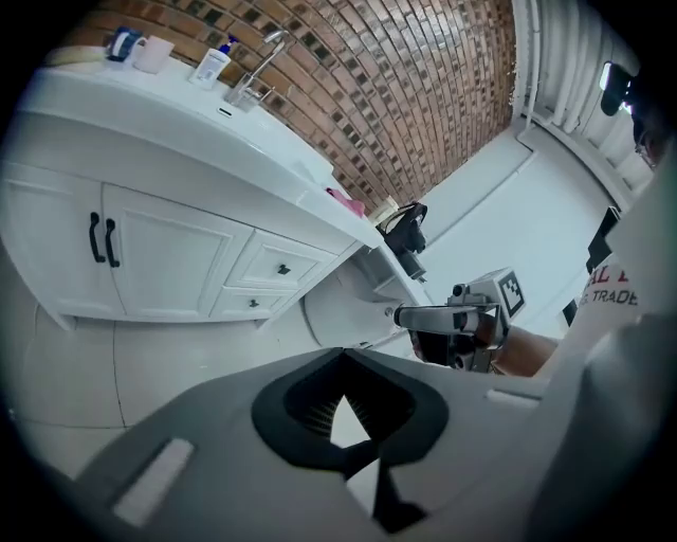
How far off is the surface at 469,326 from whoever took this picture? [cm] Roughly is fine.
Approx. 16 cm

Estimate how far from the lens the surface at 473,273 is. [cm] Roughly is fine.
Approx. 121 cm

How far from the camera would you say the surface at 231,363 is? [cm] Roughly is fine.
Approx. 55 cm

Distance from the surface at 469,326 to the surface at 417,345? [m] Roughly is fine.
Approx. 0.09 m

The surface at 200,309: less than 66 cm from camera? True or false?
True

